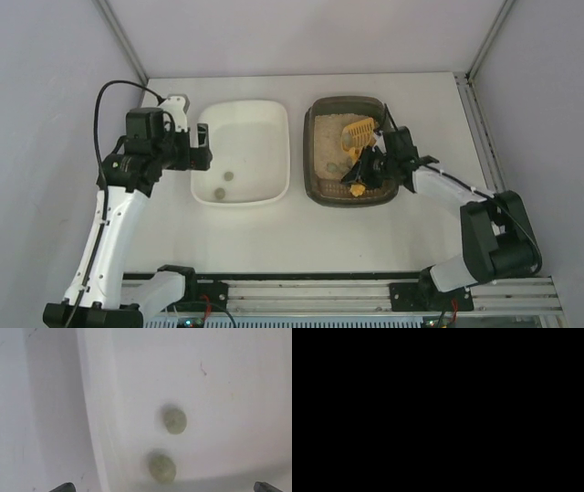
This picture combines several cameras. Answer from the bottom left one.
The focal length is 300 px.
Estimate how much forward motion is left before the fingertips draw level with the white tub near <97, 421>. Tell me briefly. 0.134 meters ahead.
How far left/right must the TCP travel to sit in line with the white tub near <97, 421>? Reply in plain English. 0.067 meters left to line up with the white tub near <97, 421>.
